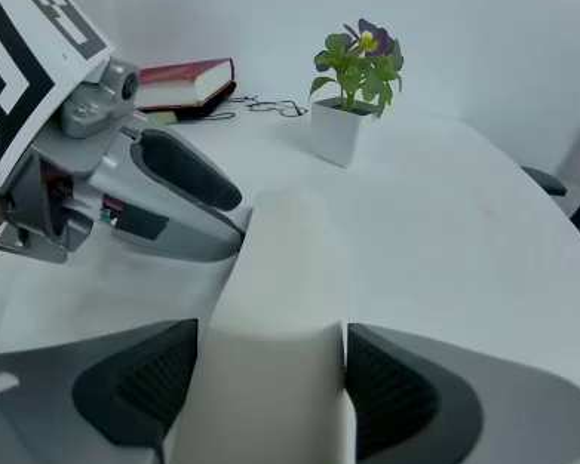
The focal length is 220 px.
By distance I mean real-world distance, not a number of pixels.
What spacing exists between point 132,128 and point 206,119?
1.000 ft

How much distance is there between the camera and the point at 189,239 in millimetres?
120

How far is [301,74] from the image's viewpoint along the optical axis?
42.1cm

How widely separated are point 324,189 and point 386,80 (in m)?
0.129

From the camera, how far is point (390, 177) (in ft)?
0.803

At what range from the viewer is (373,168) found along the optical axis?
259 millimetres

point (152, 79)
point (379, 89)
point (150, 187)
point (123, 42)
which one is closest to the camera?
point (150, 187)

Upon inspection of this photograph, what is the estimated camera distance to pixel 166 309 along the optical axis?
0.127 m

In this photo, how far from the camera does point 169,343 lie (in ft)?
0.217

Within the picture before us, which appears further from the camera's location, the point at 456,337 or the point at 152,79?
the point at 152,79

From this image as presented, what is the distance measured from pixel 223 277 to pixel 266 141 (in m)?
0.229

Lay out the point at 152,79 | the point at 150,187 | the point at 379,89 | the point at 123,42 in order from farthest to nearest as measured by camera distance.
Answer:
the point at 123,42
the point at 152,79
the point at 379,89
the point at 150,187

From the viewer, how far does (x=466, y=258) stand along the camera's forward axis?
164 millimetres

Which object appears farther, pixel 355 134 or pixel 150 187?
pixel 355 134

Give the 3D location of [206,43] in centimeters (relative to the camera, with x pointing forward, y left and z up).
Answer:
(37.4, 17.5, 41.0)

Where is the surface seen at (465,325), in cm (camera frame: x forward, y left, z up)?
(12.5, -11.7, -6.3)

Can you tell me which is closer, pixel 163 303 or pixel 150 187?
pixel 150 187

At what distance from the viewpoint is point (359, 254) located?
16.7cm

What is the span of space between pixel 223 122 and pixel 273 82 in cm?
17.2

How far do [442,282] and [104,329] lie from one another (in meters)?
0.235

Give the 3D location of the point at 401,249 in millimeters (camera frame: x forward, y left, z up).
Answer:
(170, -88, -15)

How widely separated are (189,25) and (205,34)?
0.146 feet

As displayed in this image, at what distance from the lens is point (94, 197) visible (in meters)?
0.091
